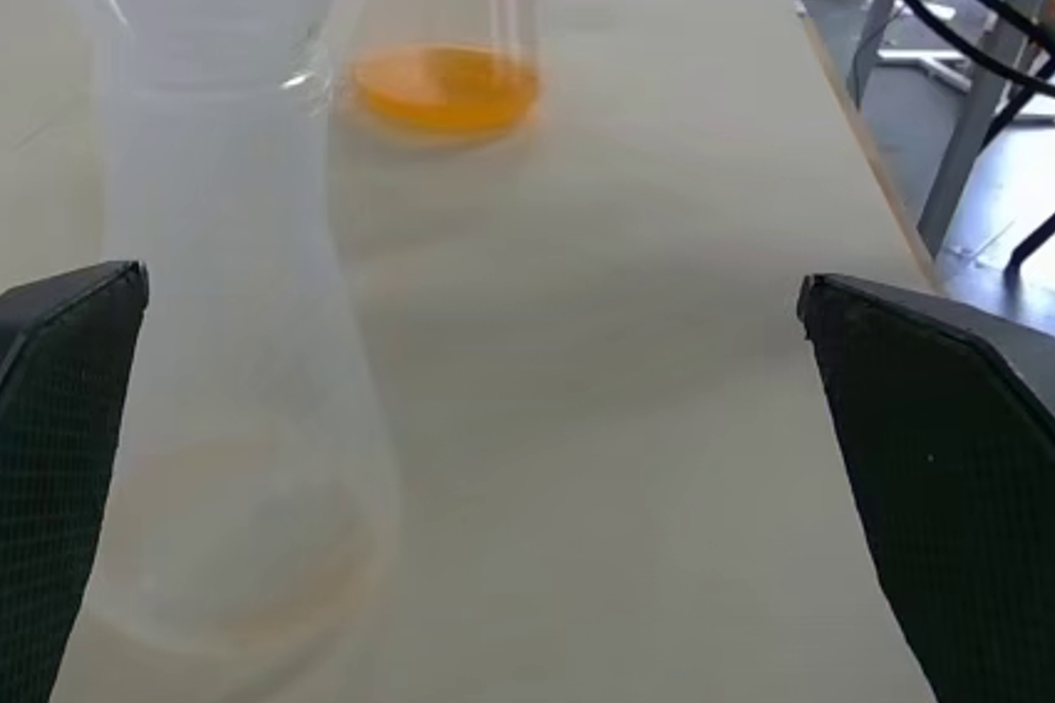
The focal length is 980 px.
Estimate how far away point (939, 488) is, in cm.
7.6
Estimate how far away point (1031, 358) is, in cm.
7.2
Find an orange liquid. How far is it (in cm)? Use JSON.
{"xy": [438, 88], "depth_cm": 42.4}
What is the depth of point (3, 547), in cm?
6.6
